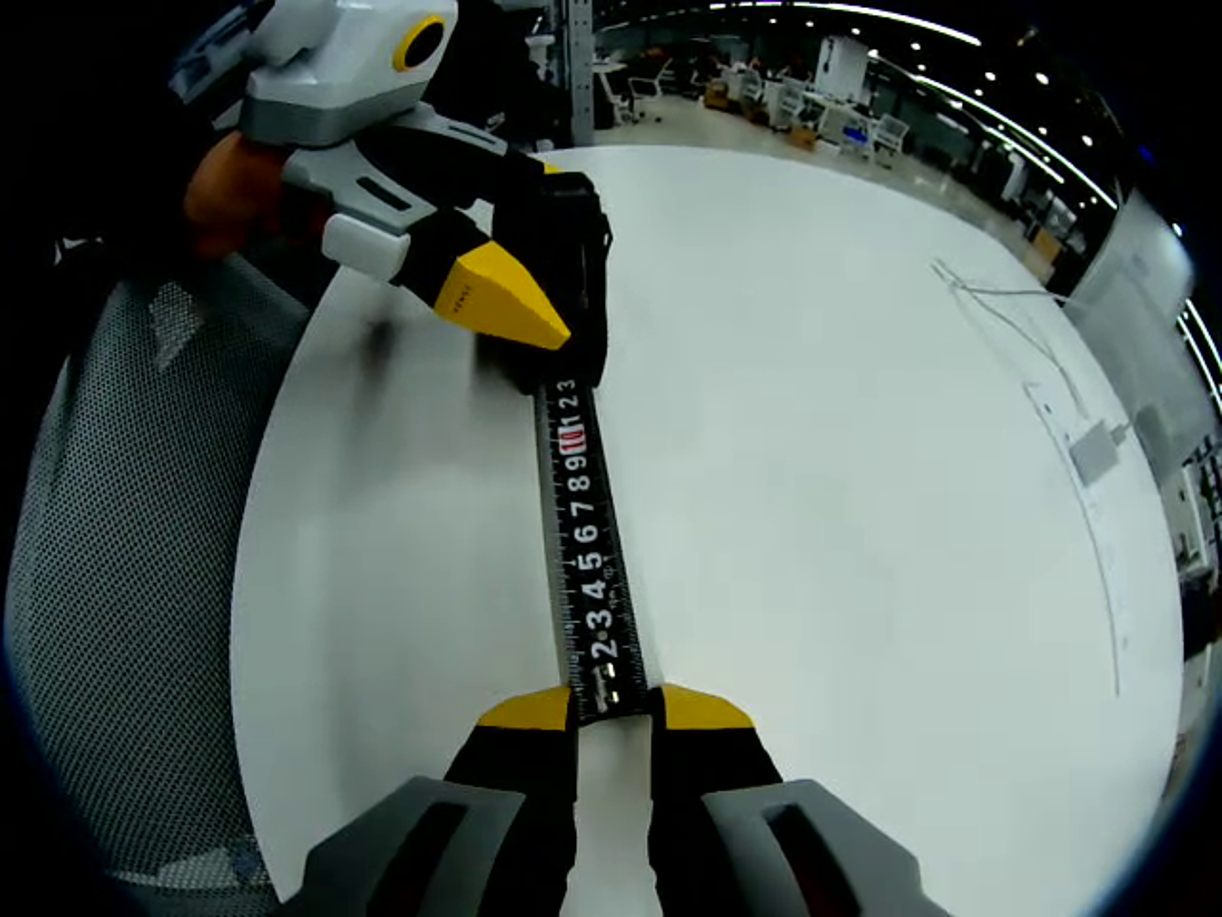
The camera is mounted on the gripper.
Does the tape measure have a width larger than 0.047 m? Answer in JSON. Answer: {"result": false}
